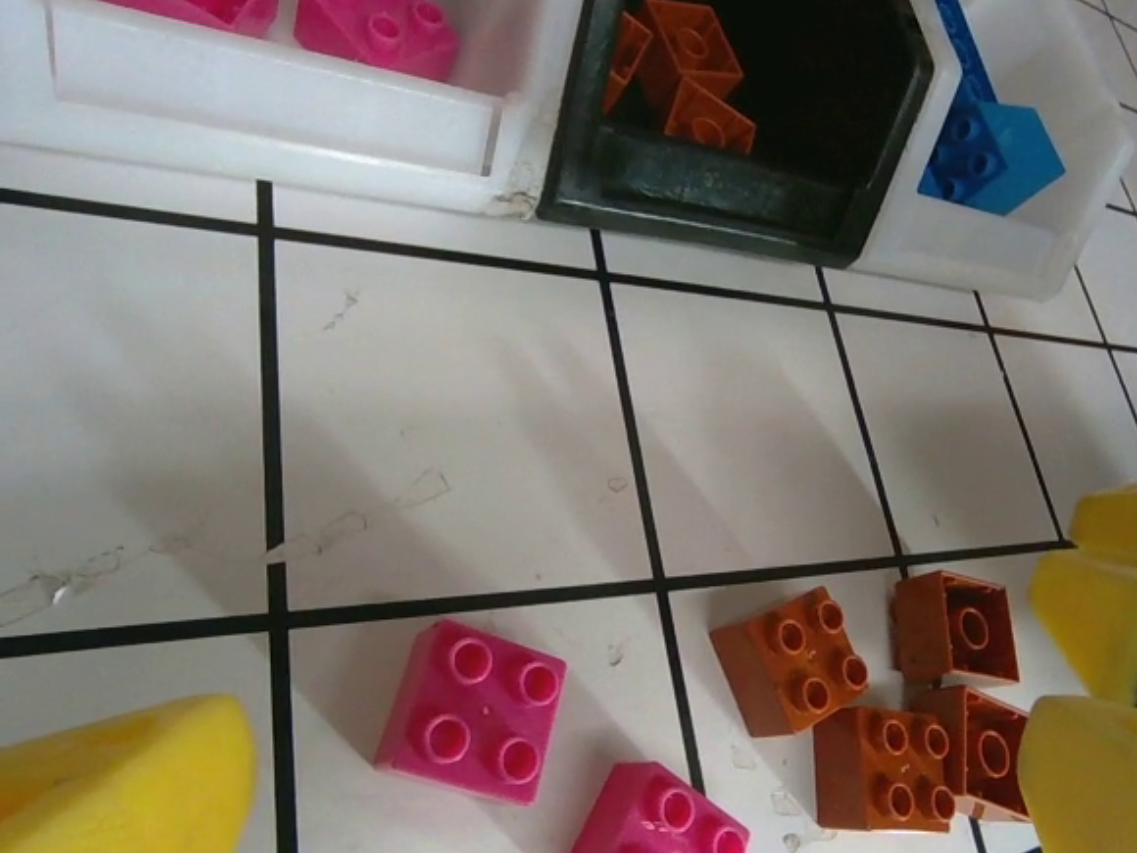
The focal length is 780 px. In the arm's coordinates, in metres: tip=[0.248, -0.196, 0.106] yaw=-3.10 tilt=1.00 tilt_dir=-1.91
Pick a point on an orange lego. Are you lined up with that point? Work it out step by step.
Orange lego: at (790, 663)
Spot straight below the gripper: (439, 762)
Gap right in the picture ≈ 0.093 m
Gap up in the picture ≈ 0.028 m
Picture right, in the arm's axes = (cos(yaw), sin(yaw)) = (cos(-3.10), sin(-3.10)) = (-0.999, -0.042)
Picture up, in the arm's axes = (-sin(yaw), cos(yaw)) = (0.042, -0.999)
Move = gap right × picture right + gap up × picture up = 0.093 × (-0.999, -0.042) + 0.028 × (0.042, -0.999) = (-0.092, -0.032) m
Goal = tip + move = (0.248, -0.196) + (-0.092, -0.032) = (0.156, -0.228) m
Distance to move = √((-0.092)² + (-0.032)²) = 0.097 m
Lined up (within 0.02 m)? 0.097 ≥ 0.02, so no
